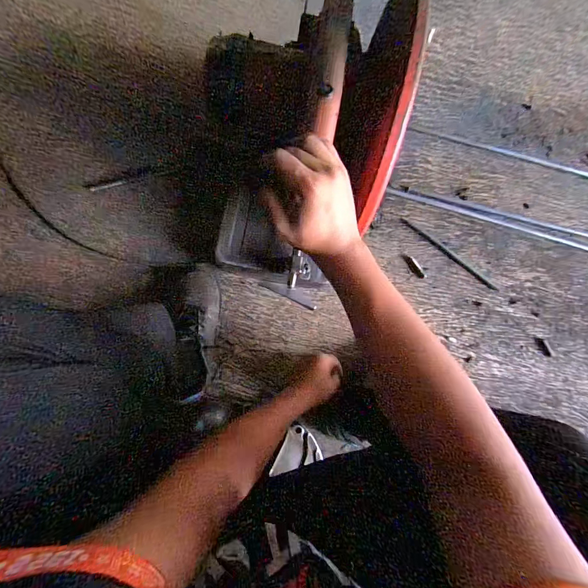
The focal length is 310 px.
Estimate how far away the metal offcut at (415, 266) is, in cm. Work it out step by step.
Endpoints: (403, 254), (424, 278)
True span ≈ 7.7 cm
Span in pixels = √((424 - 403)² + (278 - 254)²) = 32 px
Distance = focal length × true span / span in pixels = 310 × 7.7 / 32 = 74.6 cm
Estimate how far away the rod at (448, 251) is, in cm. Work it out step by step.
Endpoints: (401, 217), (498, 291)
True span ≈ 29.0 cm
Span in pixels = √((498 - 401)² + (291 - 217)²) = 122 px
Distance = focal length × true span / span in pixels = 310 × 29.0 / 122 = 73.7 cm
